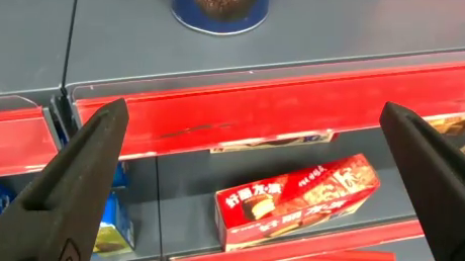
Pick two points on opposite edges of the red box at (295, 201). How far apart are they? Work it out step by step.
Real size ≈ 23.8 cm
Opposite edges: (221, 221), (379, 179)
Size in pixels = √((379 - 221)² + (221 - 179)²) = 163 px
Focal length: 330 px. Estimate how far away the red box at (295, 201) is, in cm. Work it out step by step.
Distance = focal length × real size / size in pixels = 330 × 23.8 / 163 = 48.2 cm
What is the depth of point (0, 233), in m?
0.066
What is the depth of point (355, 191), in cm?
46.9
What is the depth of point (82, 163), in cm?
8.6
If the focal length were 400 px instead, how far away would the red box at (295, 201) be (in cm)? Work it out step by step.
Distance = focal length × real size / size in pixels = 400 × 23.8 / 163 = 58.4 cm
